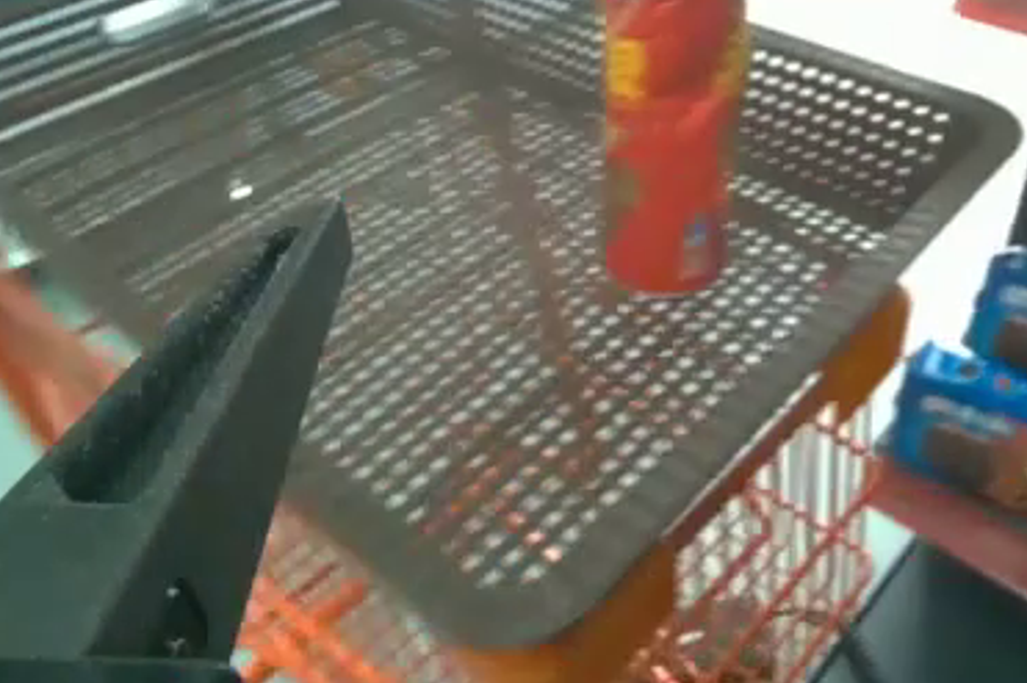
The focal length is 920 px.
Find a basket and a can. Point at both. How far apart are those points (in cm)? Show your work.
Basket: pixel (156, 87), depth: about 58.8 cm
Can: pixel (671, 59), depth: about 35.6 cm
Gap across the image: about 32.0 cm
Depth gap = 58.8 - 35.6 = 23.2 cm
Distance = sqrt(gap across the image^2 + depth gap^2) = sqrt(32.0^2 + 23.2^2) = 39.5 cm
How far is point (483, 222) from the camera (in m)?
0.494
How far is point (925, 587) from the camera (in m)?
0.951
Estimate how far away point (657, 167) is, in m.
0.392
